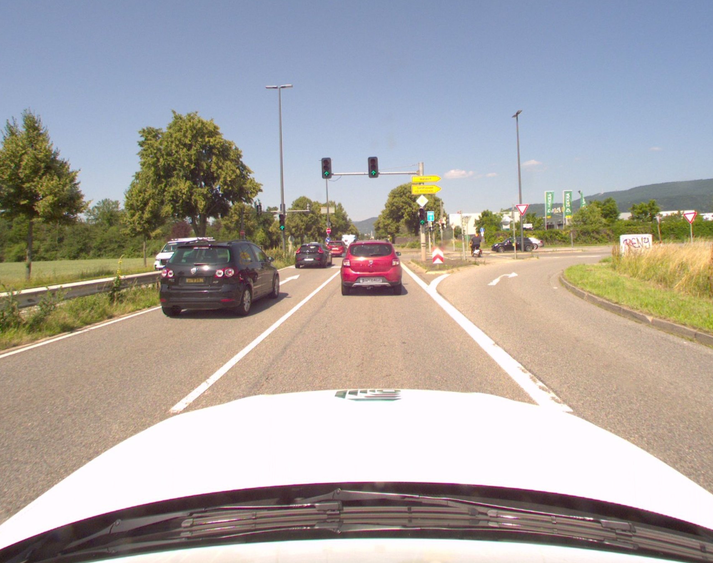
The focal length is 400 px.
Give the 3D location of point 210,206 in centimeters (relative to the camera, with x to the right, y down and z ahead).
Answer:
(-1824, -938, 5022)

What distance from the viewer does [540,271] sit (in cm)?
1784

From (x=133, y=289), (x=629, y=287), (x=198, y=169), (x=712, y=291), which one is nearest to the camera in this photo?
(x=712, y=291)

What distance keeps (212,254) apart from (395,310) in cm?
393

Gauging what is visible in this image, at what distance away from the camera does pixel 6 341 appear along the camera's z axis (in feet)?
20.6

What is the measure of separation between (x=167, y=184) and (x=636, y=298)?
44380 mm

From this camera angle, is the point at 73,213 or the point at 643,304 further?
the point at 73,213

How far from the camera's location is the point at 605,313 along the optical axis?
8.03m

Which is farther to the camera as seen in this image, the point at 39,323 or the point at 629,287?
the point at 629,287

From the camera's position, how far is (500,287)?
1259cm

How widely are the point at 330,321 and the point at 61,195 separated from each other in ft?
80.3

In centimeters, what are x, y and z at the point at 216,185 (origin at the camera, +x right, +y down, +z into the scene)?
(-1568, -1063, 4456)

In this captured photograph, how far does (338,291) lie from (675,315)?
27.0 feet

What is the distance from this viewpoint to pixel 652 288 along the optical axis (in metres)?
10.0

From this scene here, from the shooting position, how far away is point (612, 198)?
70.8 metres

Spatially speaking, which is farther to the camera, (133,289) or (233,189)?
(233,189)

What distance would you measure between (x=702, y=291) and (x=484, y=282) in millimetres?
6131

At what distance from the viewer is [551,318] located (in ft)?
25.0

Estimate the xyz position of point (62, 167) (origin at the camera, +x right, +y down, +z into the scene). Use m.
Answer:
(-18.75, -7.23, 25.38)

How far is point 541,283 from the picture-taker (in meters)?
13.3

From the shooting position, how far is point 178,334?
22.8 ft

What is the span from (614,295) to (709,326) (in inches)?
119

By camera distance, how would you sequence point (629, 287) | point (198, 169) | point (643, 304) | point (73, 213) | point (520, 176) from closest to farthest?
point (643, 304)
point (629, 287)
point (73, 213)
point (520, 176)
point (198, 169)
